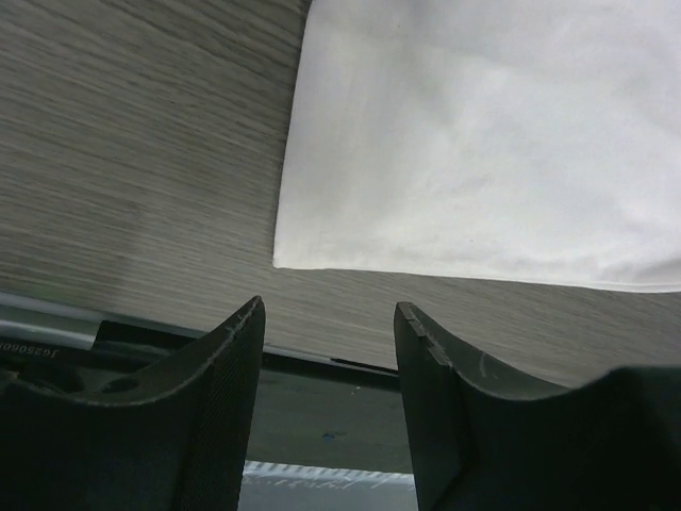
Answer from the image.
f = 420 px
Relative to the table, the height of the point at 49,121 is 0 millimetres.
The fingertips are 45 millimetres off the table.
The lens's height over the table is 147 millimetres.
